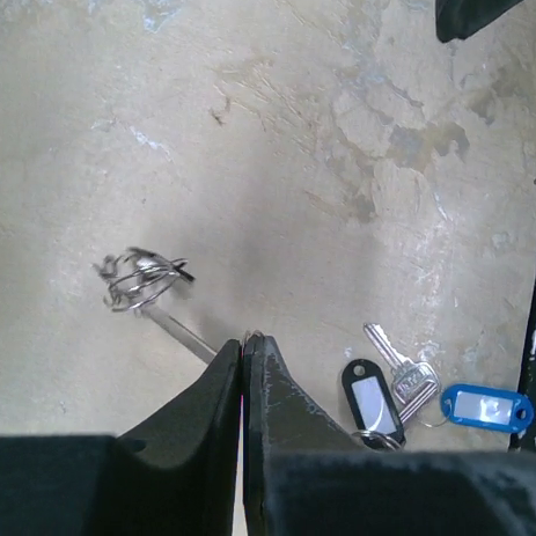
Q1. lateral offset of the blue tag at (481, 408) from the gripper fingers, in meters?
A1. Maybe 0.117 m to the right.

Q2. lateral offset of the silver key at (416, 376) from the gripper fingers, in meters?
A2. Maybe 0.083 m to the right.

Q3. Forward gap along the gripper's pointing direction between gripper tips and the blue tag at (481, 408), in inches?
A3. Estimated 1.5 in.

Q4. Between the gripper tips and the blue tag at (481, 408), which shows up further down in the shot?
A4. In the shot, the blue tag at (481, 408) appears further down.

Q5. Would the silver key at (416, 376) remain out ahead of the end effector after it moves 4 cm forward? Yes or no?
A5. Yes

